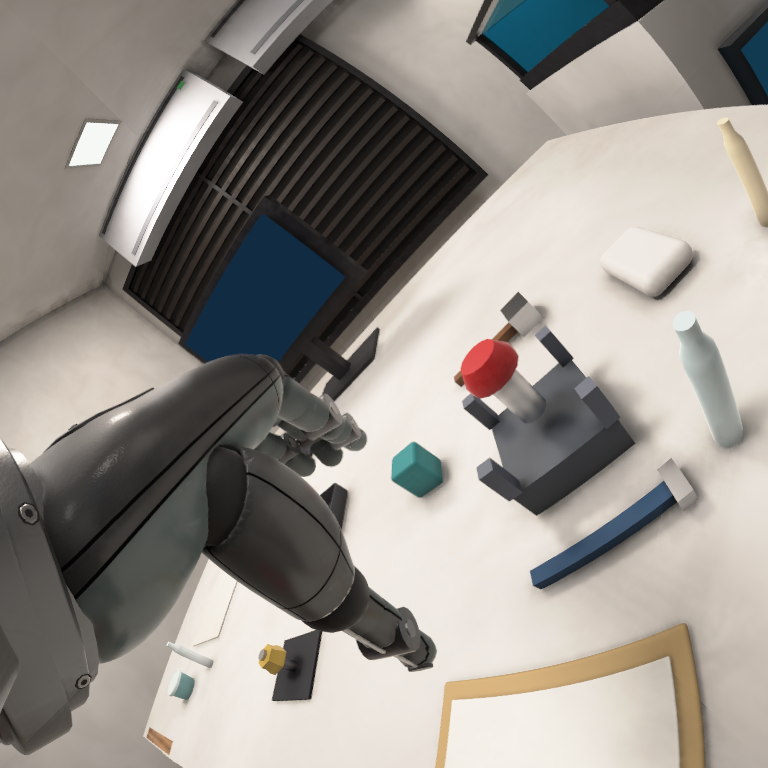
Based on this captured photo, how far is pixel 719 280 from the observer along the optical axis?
0.266m

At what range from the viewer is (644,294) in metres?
0.365

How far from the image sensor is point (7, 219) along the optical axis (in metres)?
1.151

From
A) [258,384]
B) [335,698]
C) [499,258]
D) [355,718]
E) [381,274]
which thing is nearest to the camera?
[258,384]

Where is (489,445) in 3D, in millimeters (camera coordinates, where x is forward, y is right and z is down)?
(464, 138, 81)

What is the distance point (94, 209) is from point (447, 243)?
2.605 m

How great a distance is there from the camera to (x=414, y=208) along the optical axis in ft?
7.761

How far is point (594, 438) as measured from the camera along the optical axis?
27.6 cm

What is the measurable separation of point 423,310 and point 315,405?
100.2cm

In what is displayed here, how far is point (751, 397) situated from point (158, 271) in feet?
11.395

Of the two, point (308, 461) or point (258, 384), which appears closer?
point (258, 384)

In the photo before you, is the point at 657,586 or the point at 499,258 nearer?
the point at 657,586

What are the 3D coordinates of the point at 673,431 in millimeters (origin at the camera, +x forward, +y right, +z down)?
(247, 251, 41)

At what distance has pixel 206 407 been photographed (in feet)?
0.285

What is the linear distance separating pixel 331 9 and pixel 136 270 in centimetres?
267.7

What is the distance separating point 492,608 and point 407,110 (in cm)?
264.5

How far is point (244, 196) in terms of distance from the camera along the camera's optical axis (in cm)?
235.1

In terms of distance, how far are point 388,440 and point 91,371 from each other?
2711 mm

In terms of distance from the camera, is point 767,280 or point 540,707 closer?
point 540,707

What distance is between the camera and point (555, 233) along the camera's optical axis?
67.6 cm

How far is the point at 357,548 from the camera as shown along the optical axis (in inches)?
22.11

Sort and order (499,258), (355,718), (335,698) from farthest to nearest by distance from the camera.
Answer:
1. (499,258)
2. (335,698)
3. (355,718)

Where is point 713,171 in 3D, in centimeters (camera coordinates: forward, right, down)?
(32.6, 49.8, -32.1)
